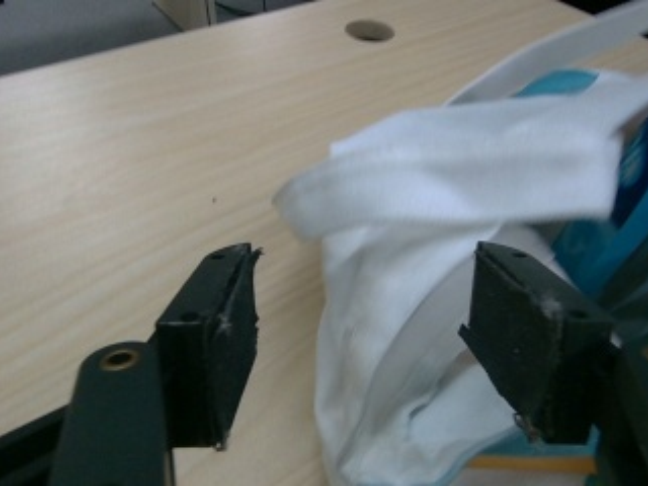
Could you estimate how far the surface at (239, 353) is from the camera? 8.6 cm
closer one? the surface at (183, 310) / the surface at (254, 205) the surface at (183, 310)
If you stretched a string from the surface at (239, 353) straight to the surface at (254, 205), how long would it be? 19.5 cm
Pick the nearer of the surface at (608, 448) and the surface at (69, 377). the surface at (608, 448)
